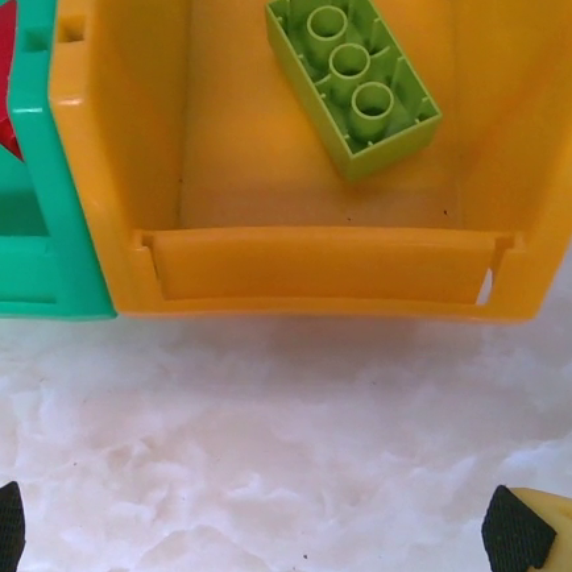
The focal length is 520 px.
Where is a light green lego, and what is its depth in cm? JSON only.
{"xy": [372, 110], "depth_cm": 17.0}
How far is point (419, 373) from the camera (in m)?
0.172
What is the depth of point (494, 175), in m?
0.145
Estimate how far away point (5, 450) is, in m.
0.187
